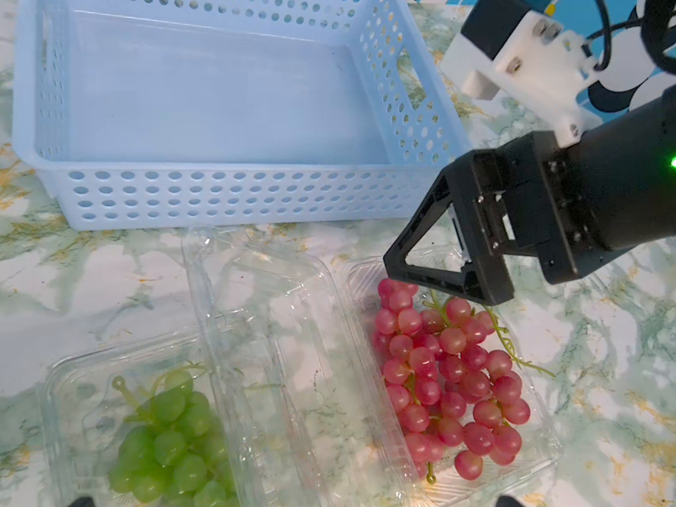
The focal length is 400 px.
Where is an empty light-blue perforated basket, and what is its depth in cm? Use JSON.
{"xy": [239, 204], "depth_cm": 32.0}
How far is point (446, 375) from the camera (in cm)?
30.0
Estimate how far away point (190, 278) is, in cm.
31.8
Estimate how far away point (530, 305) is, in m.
0.41
